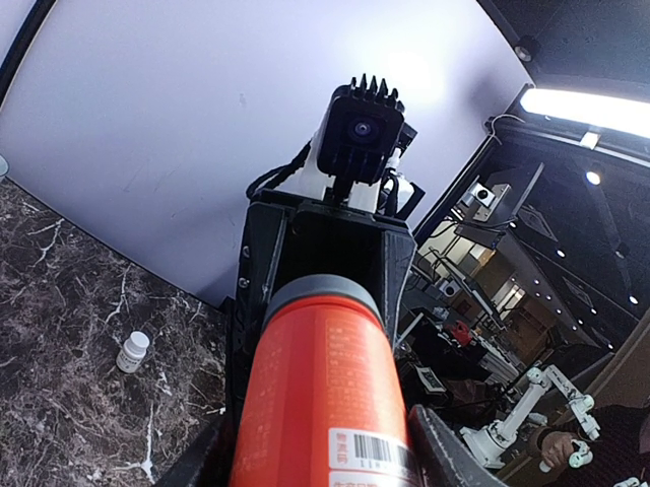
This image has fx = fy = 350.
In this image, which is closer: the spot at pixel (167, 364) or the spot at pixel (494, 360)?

the spot at pixel (167, 364)

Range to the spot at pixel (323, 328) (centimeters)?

10.8 centimeters

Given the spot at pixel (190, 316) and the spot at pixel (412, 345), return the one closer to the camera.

the spot at pixel (190, 316)

